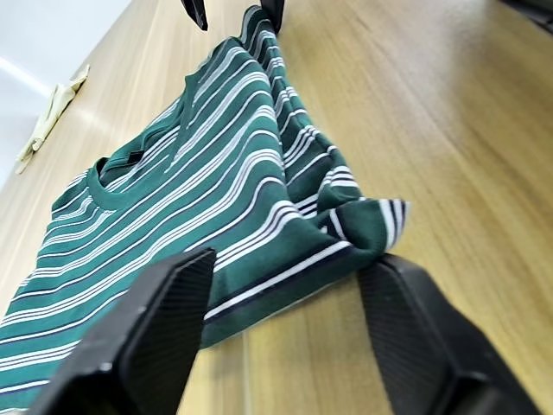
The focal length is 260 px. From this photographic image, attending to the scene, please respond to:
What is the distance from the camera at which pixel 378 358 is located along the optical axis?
8.1 cm

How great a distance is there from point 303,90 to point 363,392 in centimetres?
15.1

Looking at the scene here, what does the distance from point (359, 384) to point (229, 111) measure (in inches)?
6.55

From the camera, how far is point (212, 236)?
0.432 ft

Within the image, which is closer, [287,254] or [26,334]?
[287,254]

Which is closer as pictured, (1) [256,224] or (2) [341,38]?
(1) [256,224]

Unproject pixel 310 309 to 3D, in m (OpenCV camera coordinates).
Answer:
(0.012, 0.033, 0.103)

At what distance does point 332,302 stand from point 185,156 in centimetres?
15.3

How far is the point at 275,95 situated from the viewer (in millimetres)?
156

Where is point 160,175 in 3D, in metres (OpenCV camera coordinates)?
(-0.095, -0.040, 0.207)

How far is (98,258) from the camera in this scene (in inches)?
8.09

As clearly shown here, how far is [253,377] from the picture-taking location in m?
0.107

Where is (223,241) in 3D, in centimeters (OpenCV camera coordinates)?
(-2.7, 0.8, 12.2)

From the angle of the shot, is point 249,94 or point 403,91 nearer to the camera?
point 403,91

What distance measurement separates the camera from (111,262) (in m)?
0.192

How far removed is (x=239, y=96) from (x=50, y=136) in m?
0.597

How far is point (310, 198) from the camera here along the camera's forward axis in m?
0.112

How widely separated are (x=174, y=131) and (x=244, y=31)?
0.099 m

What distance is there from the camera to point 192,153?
0.189 metres

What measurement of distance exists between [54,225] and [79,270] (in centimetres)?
11.4

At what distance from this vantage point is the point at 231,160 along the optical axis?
151 millimetres
